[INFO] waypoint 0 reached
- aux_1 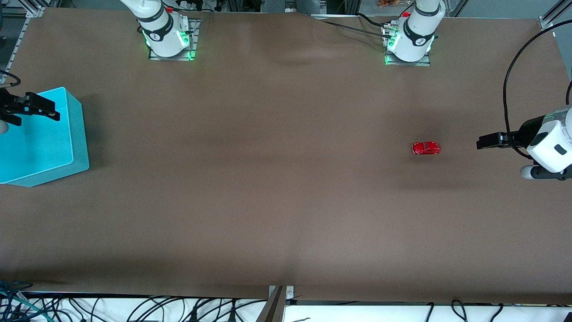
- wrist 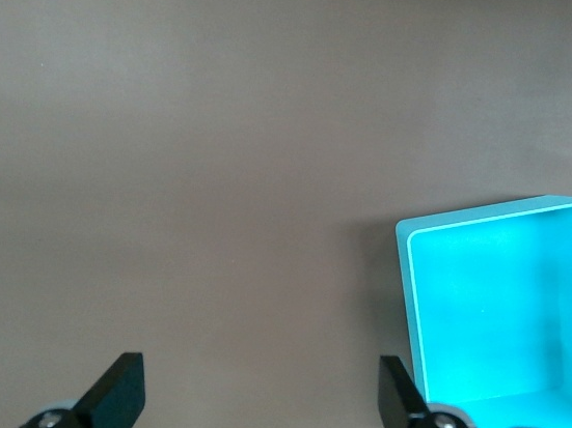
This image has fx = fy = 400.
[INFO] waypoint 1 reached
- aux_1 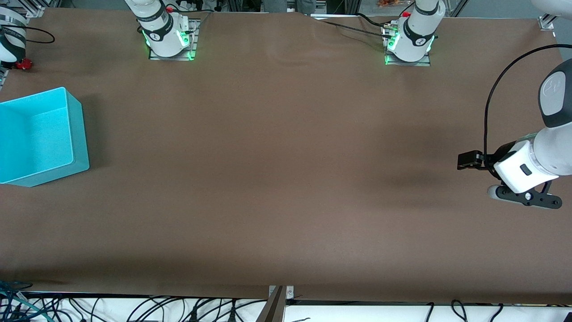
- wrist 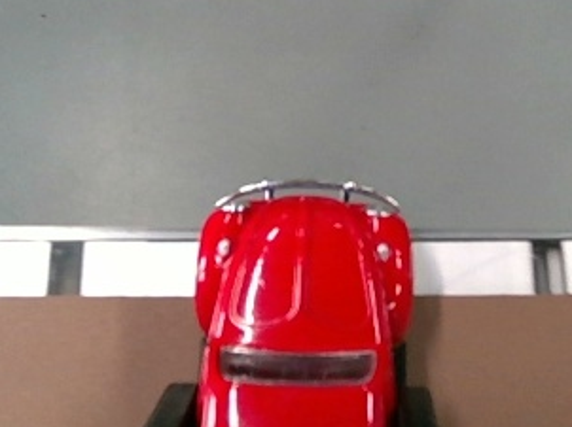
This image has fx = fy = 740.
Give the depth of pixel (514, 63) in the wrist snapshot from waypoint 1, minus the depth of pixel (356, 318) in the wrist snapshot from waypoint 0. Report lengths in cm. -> 39.9 cm
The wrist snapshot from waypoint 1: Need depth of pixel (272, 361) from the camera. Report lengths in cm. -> 13.5 cm
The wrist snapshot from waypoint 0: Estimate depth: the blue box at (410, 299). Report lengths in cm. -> 50.4 cm
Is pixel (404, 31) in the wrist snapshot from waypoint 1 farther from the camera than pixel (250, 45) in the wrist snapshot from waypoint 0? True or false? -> true
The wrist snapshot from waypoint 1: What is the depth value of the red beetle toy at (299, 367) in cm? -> 13.4 cm
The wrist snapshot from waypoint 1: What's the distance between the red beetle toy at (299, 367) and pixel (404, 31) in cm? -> 91.9 cm
